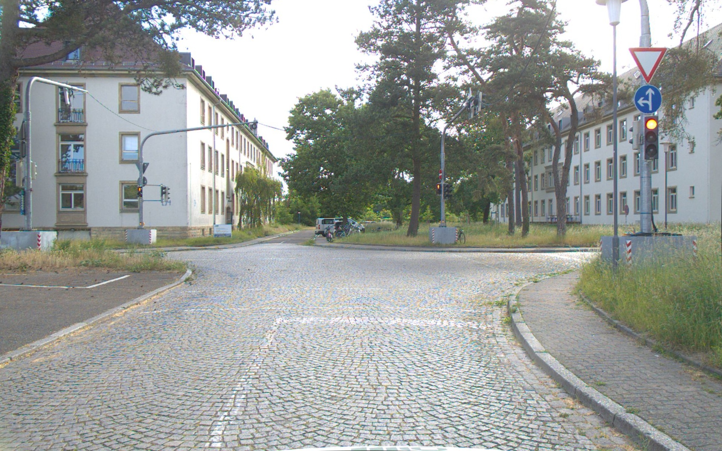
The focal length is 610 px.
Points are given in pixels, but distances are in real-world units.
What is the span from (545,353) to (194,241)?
126 feet

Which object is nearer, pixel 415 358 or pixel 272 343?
pixel 415 358

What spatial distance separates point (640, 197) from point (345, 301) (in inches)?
2119

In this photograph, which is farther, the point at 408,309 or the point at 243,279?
the point at 243,279

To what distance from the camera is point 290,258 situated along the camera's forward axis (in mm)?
24851

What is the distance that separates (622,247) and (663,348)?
6.24 meters

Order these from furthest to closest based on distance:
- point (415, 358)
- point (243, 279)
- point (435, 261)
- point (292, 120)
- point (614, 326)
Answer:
point (292, 120), point (435, 261), point (243, 279), point (614, 326), point (415, 358)

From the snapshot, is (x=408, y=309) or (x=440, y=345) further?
(x=408, y=309)

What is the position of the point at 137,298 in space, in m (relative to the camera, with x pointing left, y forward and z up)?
(4.69, 12.43, -1.49)

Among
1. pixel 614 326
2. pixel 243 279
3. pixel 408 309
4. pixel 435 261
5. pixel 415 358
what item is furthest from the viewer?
pixel 435 261

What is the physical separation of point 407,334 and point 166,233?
1568 inches

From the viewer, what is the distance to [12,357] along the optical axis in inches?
285

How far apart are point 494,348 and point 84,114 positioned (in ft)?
144

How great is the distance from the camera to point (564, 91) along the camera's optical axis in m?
31.3

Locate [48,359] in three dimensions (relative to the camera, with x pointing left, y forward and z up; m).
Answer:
(3.79, 7.22, -1.56)

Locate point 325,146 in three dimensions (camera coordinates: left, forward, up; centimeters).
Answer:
(359, 5319, 634)

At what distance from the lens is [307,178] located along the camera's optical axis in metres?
54.0

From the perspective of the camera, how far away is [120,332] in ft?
28.0

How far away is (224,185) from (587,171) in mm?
41095

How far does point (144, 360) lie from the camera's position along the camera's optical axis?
6.79 m

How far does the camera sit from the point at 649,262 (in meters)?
9.17

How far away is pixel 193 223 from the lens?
152 ft

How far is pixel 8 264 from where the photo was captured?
17.5 metres
